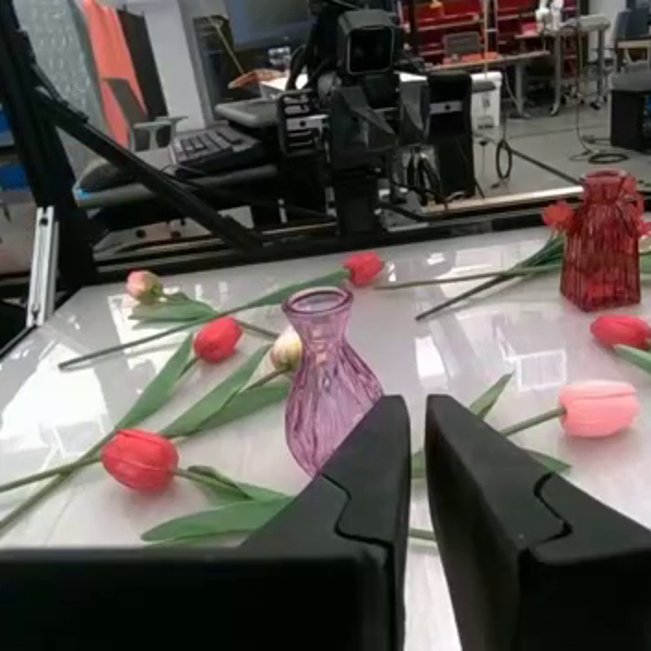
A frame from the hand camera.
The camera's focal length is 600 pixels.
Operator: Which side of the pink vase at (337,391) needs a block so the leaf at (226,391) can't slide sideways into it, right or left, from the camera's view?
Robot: left
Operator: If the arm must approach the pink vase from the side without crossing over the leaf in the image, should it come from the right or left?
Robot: right
